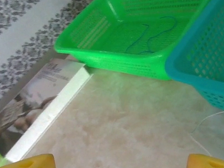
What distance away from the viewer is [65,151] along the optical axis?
16.82 inches

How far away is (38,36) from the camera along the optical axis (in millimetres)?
703

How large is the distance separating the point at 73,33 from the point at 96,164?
366 millimetres

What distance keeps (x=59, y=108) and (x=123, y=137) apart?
0.644 ft

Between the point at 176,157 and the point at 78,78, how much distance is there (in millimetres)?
306

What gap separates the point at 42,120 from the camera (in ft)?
1.596

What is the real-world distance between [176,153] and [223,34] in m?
0.203

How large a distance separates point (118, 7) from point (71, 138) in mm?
406

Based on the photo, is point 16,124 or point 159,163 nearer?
point 159,163

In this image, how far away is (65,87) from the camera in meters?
0.511

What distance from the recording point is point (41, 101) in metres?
0.520

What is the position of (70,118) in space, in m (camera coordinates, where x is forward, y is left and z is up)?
(0.488, 0.092, -0.077)

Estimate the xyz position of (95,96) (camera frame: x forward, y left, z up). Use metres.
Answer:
(0.497, 0.037, -0.028)

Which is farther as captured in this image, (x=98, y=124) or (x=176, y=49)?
(x=98, y=124)

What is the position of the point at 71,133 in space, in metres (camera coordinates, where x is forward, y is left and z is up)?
(0.453, 0.083, -0.103)

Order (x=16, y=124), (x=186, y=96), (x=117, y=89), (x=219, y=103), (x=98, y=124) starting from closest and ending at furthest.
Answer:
1. (x=219, y=103)
2. (x=186, y=96)
3. (x=98, y=124)
4. (x=117, y=89)
5. (x=16, y=124)

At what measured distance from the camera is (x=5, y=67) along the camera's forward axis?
65.3cm

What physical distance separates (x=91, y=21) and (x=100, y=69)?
0.535 feet

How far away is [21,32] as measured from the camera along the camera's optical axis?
0.666 m

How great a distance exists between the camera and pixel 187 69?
30.0 centimetres

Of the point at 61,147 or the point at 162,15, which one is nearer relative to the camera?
the point at 61,147

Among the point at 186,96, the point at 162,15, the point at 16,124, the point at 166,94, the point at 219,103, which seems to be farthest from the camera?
the point at 162,15

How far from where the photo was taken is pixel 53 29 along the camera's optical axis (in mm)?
732
